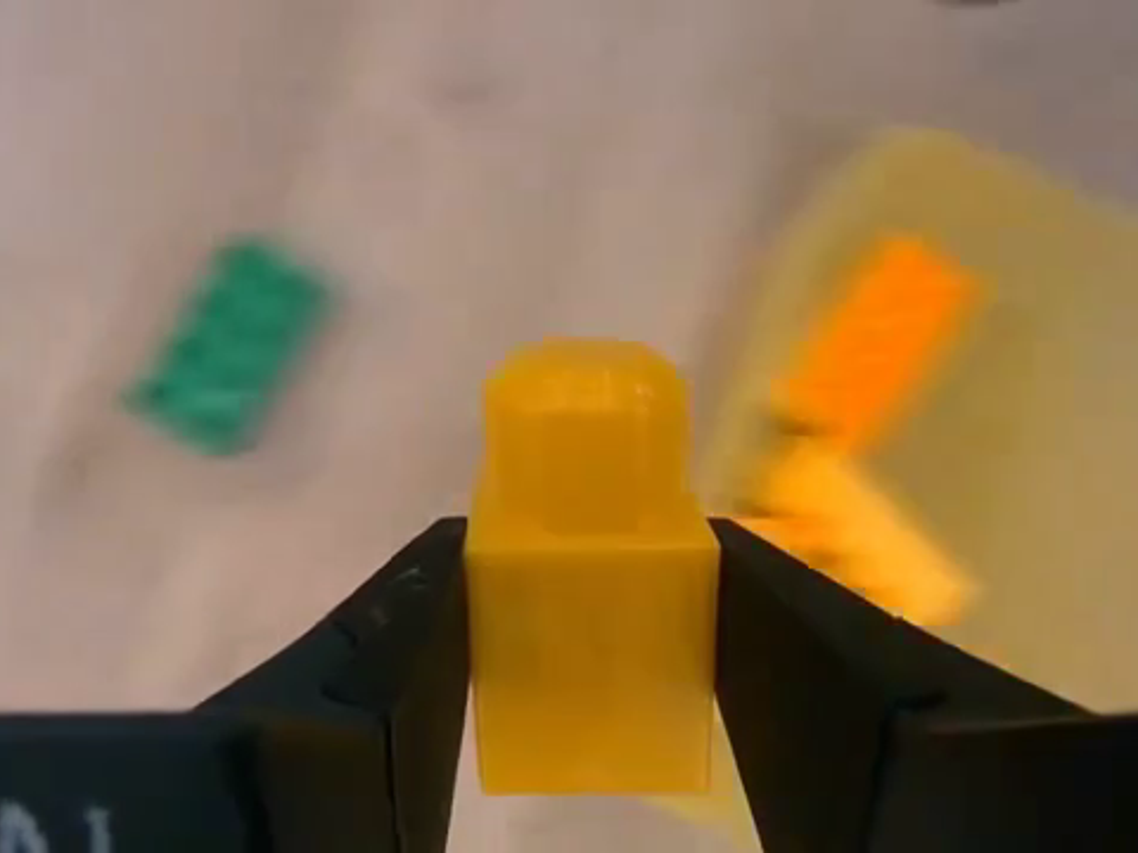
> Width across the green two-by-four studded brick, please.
34mm.
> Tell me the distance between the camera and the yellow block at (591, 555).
91mm.
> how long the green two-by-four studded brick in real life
62mm.
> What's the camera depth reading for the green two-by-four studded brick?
224mm.
